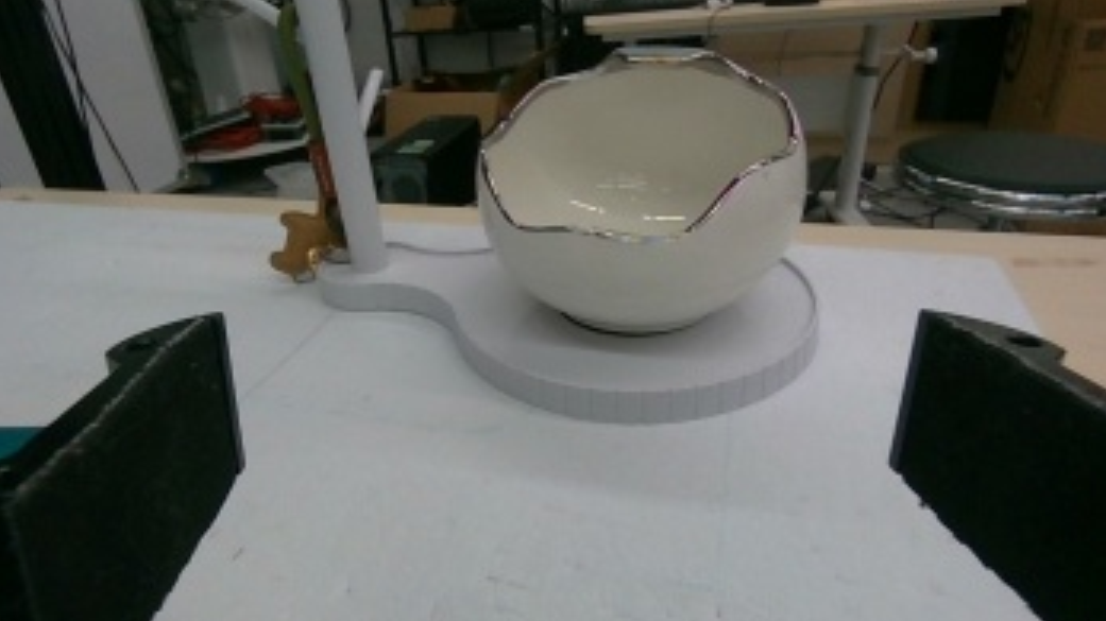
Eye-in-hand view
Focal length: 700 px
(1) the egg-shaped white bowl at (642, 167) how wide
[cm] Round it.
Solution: 13 centimeters
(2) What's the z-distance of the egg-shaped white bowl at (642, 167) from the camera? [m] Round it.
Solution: 0.34 meters
